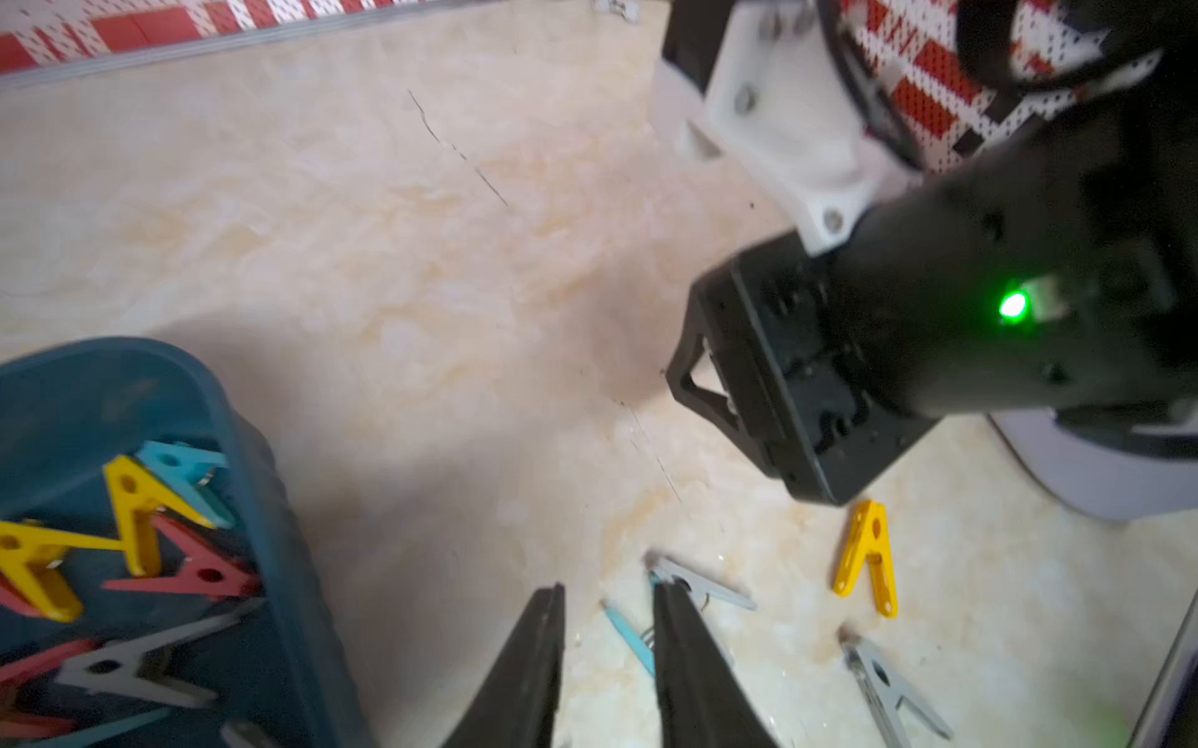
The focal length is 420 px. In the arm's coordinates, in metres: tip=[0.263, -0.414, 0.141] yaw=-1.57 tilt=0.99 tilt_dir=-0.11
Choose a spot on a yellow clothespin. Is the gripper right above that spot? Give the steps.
Yellow clothespin: pixel (867, 546)
Spot straight below the gripper: (563, 614)
Gap right in the image ≈ 0.169 m
Gap up in the image ≈ 0.031 m
Image right, in the arm's axes = (cos(yaw), sin(yaw)) = (cos(-1.57), sin(-1.57)) = (0.001, -1.000)
Image up, in the arm's axes = (-sin(yaw), cos(yaw)) = (1.000, 0.001)
Move = gap right * image right + gap up * image up = 0.169 * (0.001, -1.000) + 0.031 * (1.000, 0.001) = (0.031, -0.169) m
New position = tip + move = (0.263, -0.414) + (0.031, -0.169) = (0.294, -0.583) m
Length of the move = sqrt(0.031^2 + (-0.169)^2) = 0.172 m
Lined up (within 0.02 m)? 0.172 >= 0.02, so no
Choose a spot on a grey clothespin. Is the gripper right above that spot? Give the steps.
Grey clothespin: pixel (888, 692)
Spot straight below the gripper: (563, 614)
Gap right in the image ≈ 0.163 m
Gap up in the image ≈ -0.032 m
Image right, in the arm's axes = (cos(yaw), sin(yaw)) = (cos(-1.57), sin(-1.57)) = (0.001, -1.000)
Image up, in the arm's axes = (-sin(yaw), cos(yaw)) = (1.000, 0.001)
Move = gap right * image right + gap up * image up = 0.163 * (0.001, -1.000) + (-0.032) * (1.000, 0.001) = (-0.032, -0.163) m
New position = tip + move = (0.263, -0.414) + (-0.032, -0.163) = (0.231, -0.577) m
Length of the move = sqrt((-0.032)^2 + (-0.163)^2) = 0.166 m
Lined up (within 0.02 m)? 0.166 >= 0.02, so no
